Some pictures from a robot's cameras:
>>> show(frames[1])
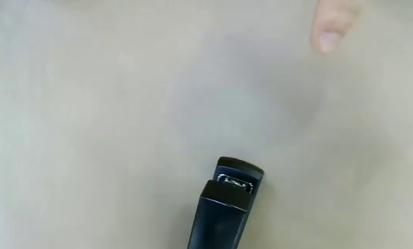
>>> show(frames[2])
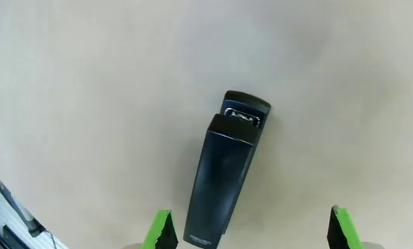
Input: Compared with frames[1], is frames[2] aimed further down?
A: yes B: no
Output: A
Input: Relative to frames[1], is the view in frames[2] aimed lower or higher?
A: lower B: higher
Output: A
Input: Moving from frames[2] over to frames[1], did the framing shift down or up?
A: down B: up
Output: B
